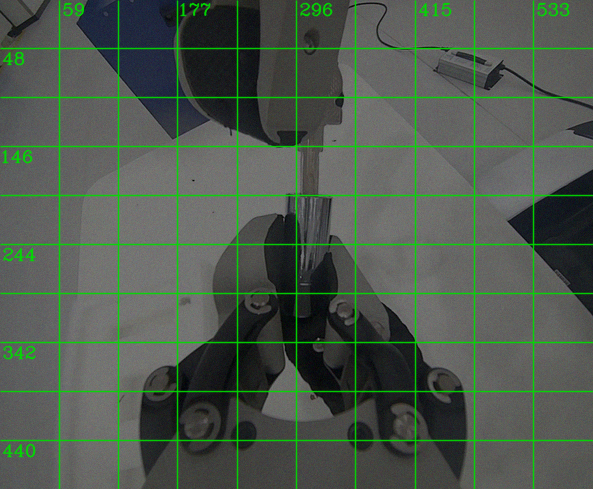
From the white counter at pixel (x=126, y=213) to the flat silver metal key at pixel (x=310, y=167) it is 0.502 m.
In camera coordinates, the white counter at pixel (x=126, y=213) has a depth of 0.496 m.
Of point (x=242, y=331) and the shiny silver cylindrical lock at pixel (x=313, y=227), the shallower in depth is point (x=242, y=331).
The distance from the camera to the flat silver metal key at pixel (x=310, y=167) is 0.104 m.
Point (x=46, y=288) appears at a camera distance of 1.319 m.
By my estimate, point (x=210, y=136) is 0.532 m from the camera.
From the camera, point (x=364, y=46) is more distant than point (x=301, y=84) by 1.477 m.
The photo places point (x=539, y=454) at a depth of 0.212 m.
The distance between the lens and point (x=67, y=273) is 1.318 m.
